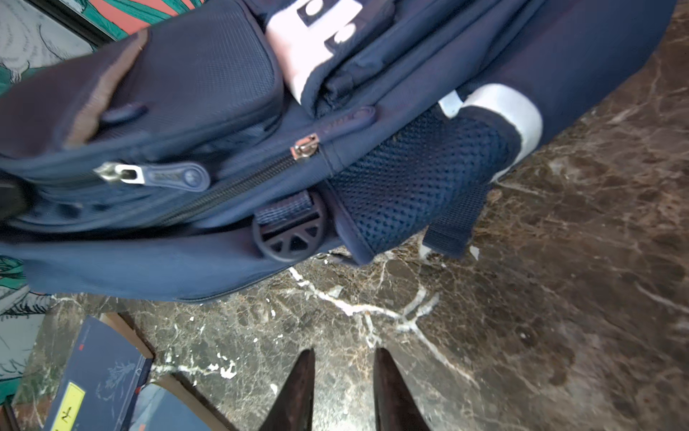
For someone facing the lens head-on, which arm, left or right, would have to reach across their body to touch the book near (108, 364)? Left
Where should a highlight box go to cover the bag near (185, 177), right or left? Left
Splitting the image down the middle and listing items per half, on which half's list, right or left, does the book appear? Left
